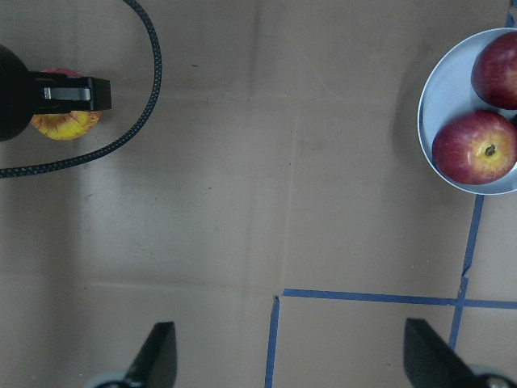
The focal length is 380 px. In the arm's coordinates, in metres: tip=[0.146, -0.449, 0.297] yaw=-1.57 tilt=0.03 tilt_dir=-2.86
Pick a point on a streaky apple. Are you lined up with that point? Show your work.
Streaky apple: pixel (474, 147)
Spot straight below the gripper: (270, 210)
Offset right in the image ~ 0.205 m
Offset up in the image ~ 0.071 m
Image right, in the arm's axes = (cos(yaw), sin(yaw)) = (cos(-1.57), sin(-1.57)) = (0.001, -1.000)
Image up, in the arm's axes = (-sin(yaw), cos(yaw)) = (1.000, 0.001)
Move = offset right * image right + offset up * image up = 0.205 * (0.001, -1.000) + 0.071 * (1.000, 0.001) = (0.071, -0.205) m
Goal = tip + move = (0.146, -0.449) + (0.071, -0.205) = (0.217, -0.654) m
Distance to move = sqrt(0.071**2 + (-0.205)**2) = 0.217 m
Lined up (within 0.02 m)? 0.217 >= 0.02, so no
